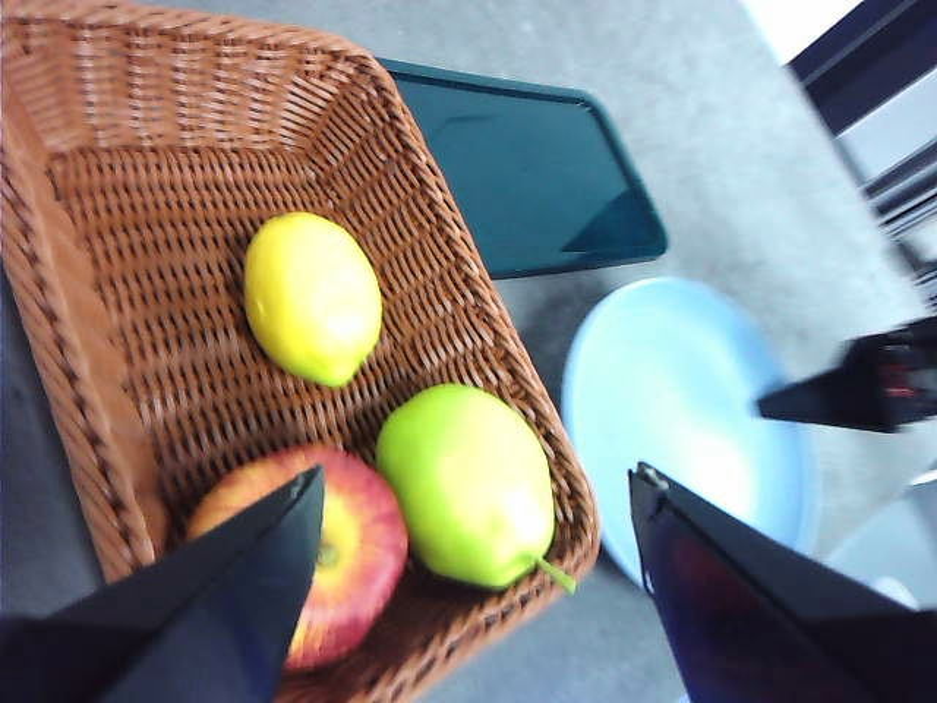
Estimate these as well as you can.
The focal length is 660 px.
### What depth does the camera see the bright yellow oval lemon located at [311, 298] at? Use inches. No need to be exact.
The depth is 11 in.

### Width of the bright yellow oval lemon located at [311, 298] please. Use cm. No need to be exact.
Somewhere near 6 cm.

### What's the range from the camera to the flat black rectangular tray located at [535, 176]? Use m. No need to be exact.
It's roughly 0.50 m from the lens.

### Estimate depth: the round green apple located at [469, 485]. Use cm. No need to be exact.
25 cm, roughly.

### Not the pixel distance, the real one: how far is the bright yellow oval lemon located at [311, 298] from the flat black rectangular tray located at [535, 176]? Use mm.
Somewhere around 274 mm.

